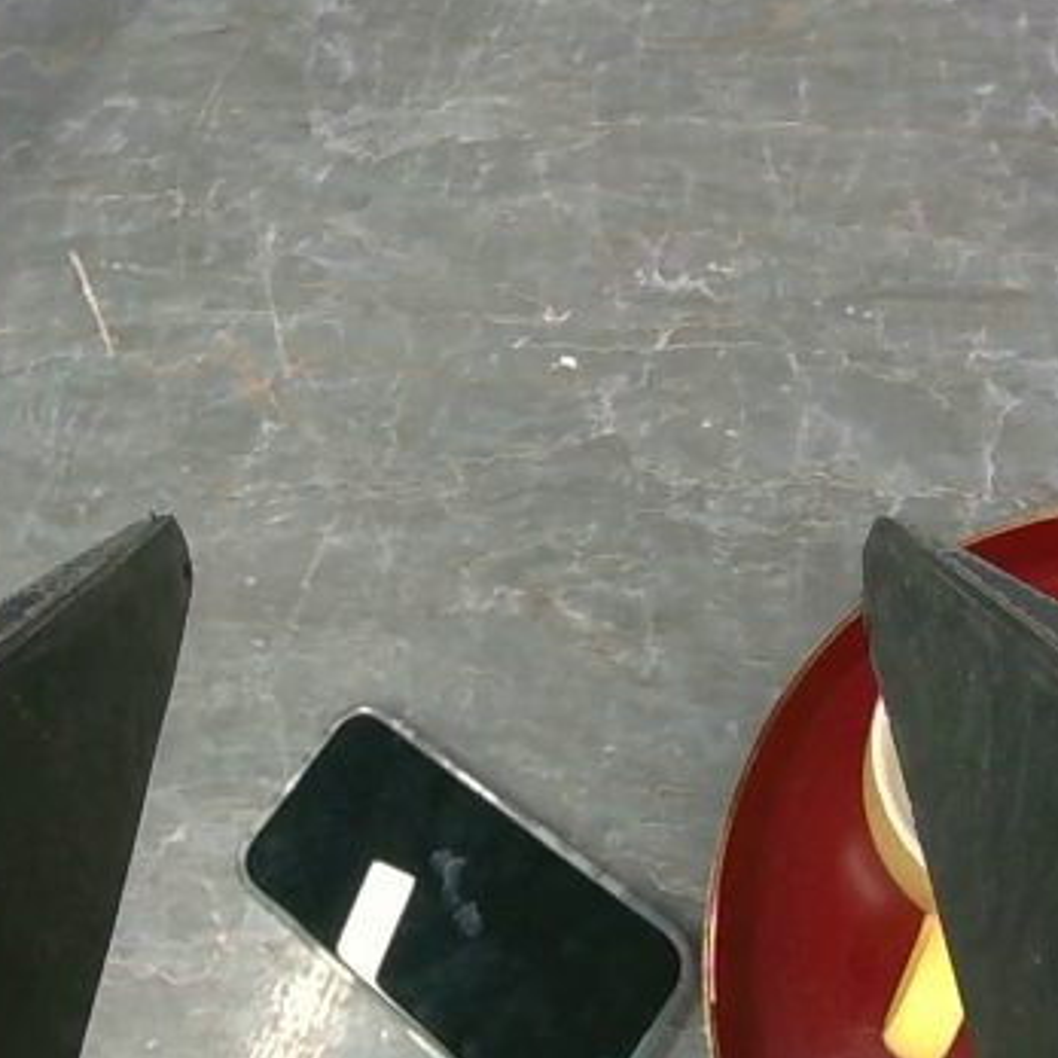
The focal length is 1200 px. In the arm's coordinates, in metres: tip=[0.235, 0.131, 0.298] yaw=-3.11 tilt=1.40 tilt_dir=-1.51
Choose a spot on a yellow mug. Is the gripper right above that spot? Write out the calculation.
Yellow mug: at (925, 1010)
Going straight down, the gripper lands at: (678, 877)
Gap right in the picture: about 0.063 m
Gap up in the picture: about -0.045 m
Picture right, in the arm's axes = (cos(yaw), sin(yaw)) = (cos(-3.11), sin(-3.11)) = (-1.000, -0.032)
Picture up, in the arm's axes = (-sin(yaw), cos(yaw)) = (0.032, -1.000)
Move = gap right * picture right + gap up * picture up = 0.063 * (-1.000, -0.032) + (-0.045) * (0.032, -1.000) = (-0.064, 0.043) m
New position = tip + move = (0.235, 0.131) + (-0.064, 0.043) = (0.171, 0.174) m
Length of the move = sqrt((-0.064)^2 + 0.043^2) = 0.077 m
Lined up (within 0.02 m)? 0.077 >= 0.02, so no
